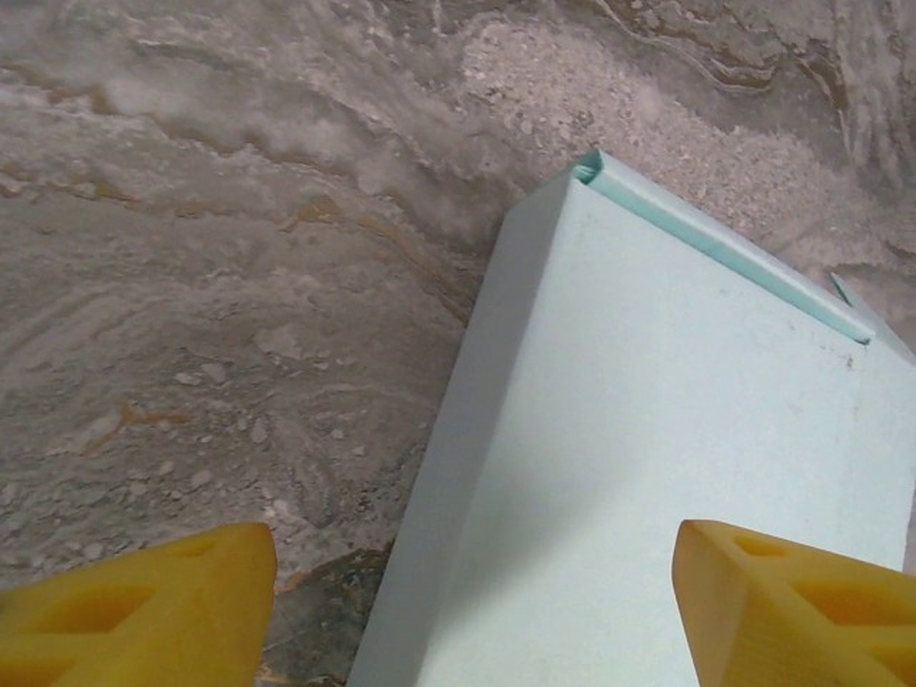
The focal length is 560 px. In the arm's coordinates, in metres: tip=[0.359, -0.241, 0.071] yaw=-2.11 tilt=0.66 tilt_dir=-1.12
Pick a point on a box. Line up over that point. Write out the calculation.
Box: at (674, 445)
Where the gripper would land: (439, 534)
Error right in the picture ≈ 0.054 m
Error up in the picture ≈ 0.016 m
Picture right, in the arm's axes = (cos(yaw), sin(yaw)) = (cos(-2.11), sin(-2.11)) = (-0.513, -0.858)
Picture up, in the arm's axes = (-sin(yaw), cos(yaw)) = (0.858, -0.513)
Move = error right · picture right + error up · picture up = 0.054 · (-0.513, -0.858) + 0.016 · (0.858, -0.513) = (-0.014, -0.055) m
New position = tip + move = (0.359, -0.241) + (-0.014, -0.055) = (0.345, -0.296) m
Length of the move = √((-0.014)² + (-0.055)²) = 0.057 m
Lined up to begin with (within 0.02 m)? 0.057 ≥ 0.02, so no
